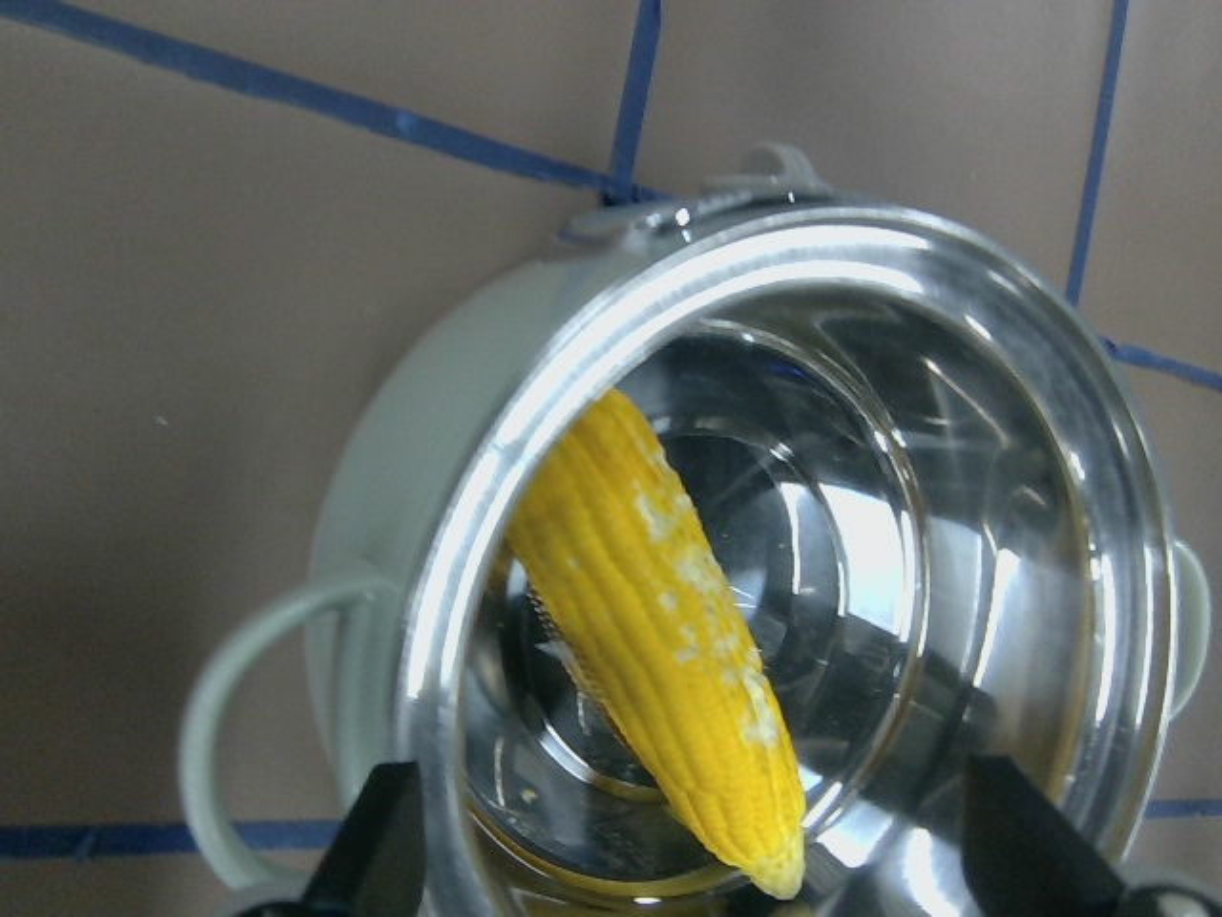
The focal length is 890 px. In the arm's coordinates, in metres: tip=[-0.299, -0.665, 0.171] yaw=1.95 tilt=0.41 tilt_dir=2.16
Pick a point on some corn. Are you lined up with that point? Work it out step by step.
Corn: pixel (608, 543)
Going straight down, the gripper lands at: (483, 626)
Gap right in the picture: about 0.023 m
Gap up in the picture: about 0.032 m
Picture right, in the arm's axes = (cos(yaw), sin(yaw)) = (cos(1.95), sin(1.95)) = (-0.370, 0.929)
Picture up, in the arm's axes = (-sin(yaw), cos(yaw)) = (-0.929, -0.370)
Move = gap right * picture right + gap up * picture up = 0.023 * (-0.370, 0.929) + 0.032 * (-0.929, -0.370) = (-0.038, 0.010) m
Goal = tip + move = (-0.299, -0.665) + (-0.038, 0.010) = (-0.337, -0.655) m
Length of the move = sqrt((-0.038)^2 + 0.010^2) = 0.039 m
Lined up (within 0.02 m)? 0.039 >= 0.02, so no
